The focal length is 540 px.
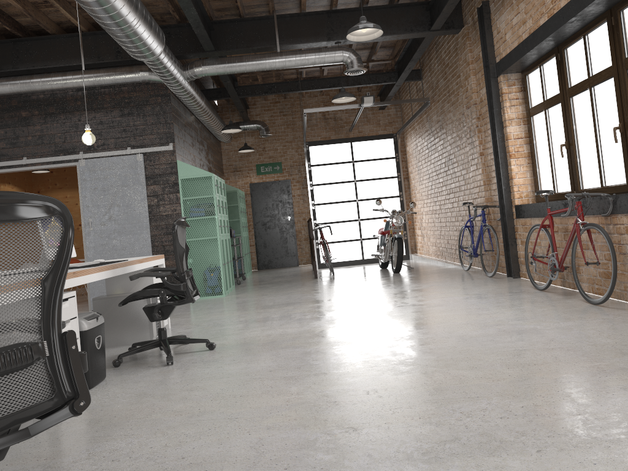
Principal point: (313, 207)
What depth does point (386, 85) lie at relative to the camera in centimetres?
1217

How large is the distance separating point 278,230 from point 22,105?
643cm

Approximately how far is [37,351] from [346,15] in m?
7.32

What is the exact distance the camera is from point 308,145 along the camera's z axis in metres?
13.2

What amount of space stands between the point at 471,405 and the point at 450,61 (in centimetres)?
729

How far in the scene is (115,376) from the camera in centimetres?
378

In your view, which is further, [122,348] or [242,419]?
[122,348]

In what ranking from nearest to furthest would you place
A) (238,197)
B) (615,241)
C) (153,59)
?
(615,241) < (153,59) < (238,197)

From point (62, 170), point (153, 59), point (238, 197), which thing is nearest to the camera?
point (153, 59)

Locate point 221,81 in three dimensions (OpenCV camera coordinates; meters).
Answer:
(-2.02, -2.74, 11.79)

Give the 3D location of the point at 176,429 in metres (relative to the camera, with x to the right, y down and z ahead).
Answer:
(-0.66, 1.06, 2.60)

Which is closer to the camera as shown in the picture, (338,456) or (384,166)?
(338,456)

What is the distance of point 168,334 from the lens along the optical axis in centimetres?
529

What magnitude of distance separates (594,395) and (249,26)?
6.88 metres

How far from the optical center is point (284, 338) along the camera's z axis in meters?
4.51

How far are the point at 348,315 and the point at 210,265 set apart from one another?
3.64 m

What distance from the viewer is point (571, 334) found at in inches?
145

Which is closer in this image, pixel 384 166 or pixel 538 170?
pixel 538 170

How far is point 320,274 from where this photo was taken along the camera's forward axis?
11.0 m

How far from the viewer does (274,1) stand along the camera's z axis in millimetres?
7935

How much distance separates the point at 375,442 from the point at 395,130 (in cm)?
1152

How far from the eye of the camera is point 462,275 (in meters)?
7.71

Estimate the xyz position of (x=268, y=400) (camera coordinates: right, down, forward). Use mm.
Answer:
(-244, 1030, 2903)
